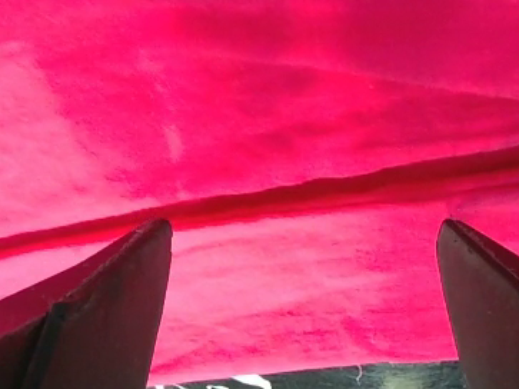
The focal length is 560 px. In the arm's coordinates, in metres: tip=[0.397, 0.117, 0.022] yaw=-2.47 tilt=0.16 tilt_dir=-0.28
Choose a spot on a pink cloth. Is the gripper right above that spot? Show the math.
Pink cloth: at (298, 33)
Spot straight below the gripper: (304, 214)
Error right in the image ≈ -0.001 m
Error up in the image ≈ 0.055 m
Image right, in the arm's axes = (cos(yaw), sin(yaw)) = (cos(-2.47), sin(-2.47)) = (-0.783, -0.622)
Image up, in the arm's axes = (-sin(yaw), cos(yaw)) = (0.622, -0.783)
Move = error right * image right + error up * image up = -0.001 * (-0.783, -0.622) + 0.055 * (0.622, -0.783) = (0.035, -0.042) m
Goal = tip + move = (0.397, 0.117) + (0.035, -0.042) = (0.432, 0.075) m
Length of the move = sqrt(0.035^2 + (-0.042)^2) = 0.055 m
Lined up (within 0.02 m)? 0.055 >= 0.02, so no
